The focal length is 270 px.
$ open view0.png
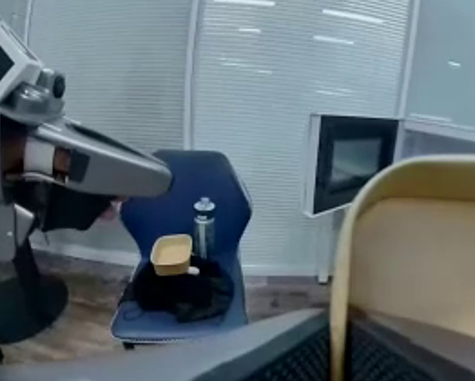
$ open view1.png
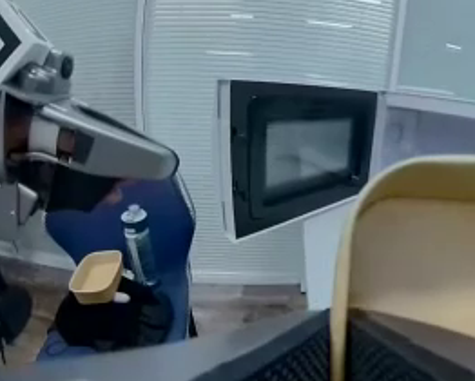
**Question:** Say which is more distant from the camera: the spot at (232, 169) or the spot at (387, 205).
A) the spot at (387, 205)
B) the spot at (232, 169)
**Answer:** B

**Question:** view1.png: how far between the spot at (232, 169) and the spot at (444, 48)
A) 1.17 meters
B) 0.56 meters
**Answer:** A

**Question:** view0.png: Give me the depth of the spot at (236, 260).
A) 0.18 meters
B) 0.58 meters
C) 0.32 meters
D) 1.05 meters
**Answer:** D

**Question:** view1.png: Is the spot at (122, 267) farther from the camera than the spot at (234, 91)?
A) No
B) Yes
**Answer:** B

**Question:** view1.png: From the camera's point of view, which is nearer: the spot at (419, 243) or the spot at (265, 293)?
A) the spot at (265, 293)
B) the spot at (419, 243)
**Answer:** B

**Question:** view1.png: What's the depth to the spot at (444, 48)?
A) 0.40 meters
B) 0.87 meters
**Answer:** B

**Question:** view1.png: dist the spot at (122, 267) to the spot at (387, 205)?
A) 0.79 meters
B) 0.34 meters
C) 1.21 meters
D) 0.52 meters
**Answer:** A

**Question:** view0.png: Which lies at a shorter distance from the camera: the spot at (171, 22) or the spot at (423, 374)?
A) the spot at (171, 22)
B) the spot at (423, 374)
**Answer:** B

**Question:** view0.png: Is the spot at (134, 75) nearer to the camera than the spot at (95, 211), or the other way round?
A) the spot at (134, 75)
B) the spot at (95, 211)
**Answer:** B

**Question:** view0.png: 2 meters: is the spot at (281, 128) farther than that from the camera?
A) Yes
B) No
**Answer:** B

